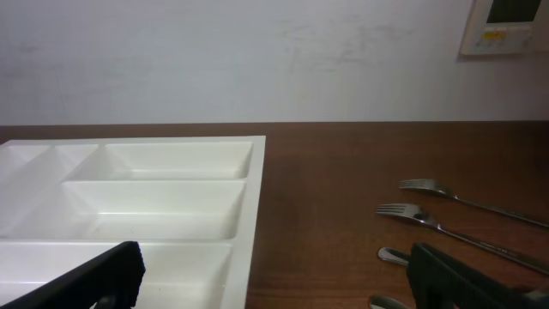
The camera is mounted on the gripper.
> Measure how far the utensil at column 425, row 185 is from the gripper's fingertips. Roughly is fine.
The utensil at column 425, row 185 is 0.37 m away.
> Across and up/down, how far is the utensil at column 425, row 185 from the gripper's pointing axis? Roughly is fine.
Move 0.21 m right and 0.13 m down.
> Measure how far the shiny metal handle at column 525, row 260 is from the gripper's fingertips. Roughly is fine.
The shiny metal handle at column 525, row 260 is 0.34 m away.
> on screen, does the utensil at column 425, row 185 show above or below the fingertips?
In the photo, the utensil at column 425, row 185 is above the fingertips.
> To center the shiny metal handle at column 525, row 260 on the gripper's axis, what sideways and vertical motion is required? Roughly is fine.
It's 0.26 m right and 0.15 m down.
